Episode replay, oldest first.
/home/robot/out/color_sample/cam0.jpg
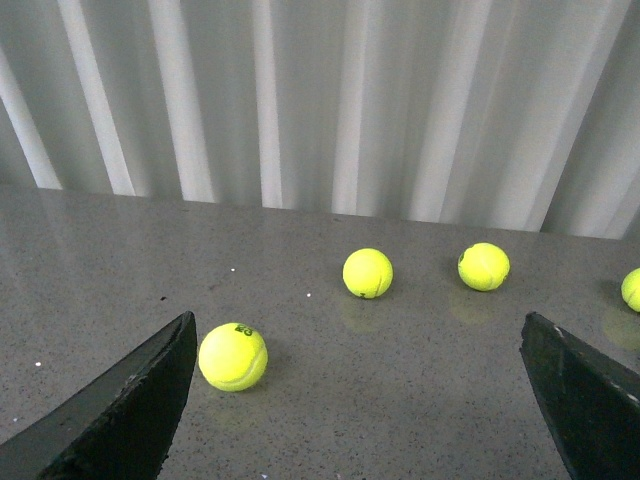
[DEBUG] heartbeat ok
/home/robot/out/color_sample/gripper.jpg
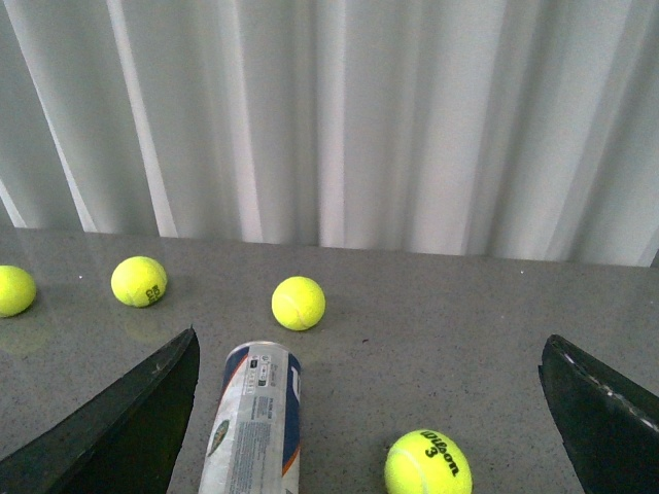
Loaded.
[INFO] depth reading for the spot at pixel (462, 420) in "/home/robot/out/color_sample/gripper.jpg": 412 millimeters
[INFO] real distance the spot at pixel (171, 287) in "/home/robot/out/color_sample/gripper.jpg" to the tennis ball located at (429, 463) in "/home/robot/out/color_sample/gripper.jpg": 443 millimeters
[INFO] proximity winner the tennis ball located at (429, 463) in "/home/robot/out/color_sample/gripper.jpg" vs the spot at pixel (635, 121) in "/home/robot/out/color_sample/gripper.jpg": the tennis ball located at (429, 463) in "/home/robot/out/color_sample/gripper.jpg"
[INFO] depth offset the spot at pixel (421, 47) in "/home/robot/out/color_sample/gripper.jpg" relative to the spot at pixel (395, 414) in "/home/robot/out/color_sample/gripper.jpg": 144 millimeters
